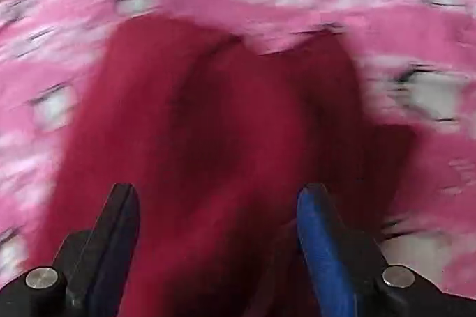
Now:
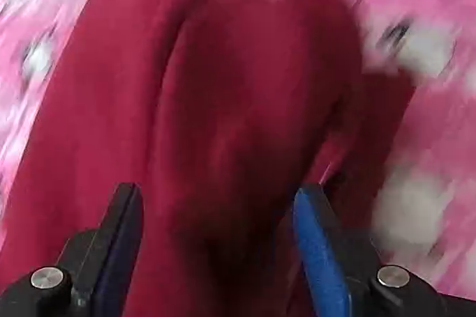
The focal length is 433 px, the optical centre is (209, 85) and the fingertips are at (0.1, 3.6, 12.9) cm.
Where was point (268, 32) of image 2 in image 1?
[275, 80]
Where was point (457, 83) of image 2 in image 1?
[463, 129]
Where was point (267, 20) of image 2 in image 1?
[275, 68]
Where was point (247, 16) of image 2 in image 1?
[254, 68]
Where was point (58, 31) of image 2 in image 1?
[71, 77]
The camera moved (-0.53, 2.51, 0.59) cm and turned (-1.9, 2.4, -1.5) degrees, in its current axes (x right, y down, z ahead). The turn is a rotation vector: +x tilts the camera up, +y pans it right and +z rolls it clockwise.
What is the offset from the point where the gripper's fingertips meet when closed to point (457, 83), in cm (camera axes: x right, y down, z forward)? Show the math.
Match in image 1: (463, 129)
Lens distortion: too large to triangulate
Depth by eye ≈ 24.1 cm
Right of the camera ≈ 15.7 cm
Down from the camera ≈ -0.1 cm
Offset = (right, down, depth) - fingertips = (15.7, -0.1, 24.1) - (0.1, 3.6, 12.9) = (15.6, -3.7, 11.2) cm
Between the fingers? no
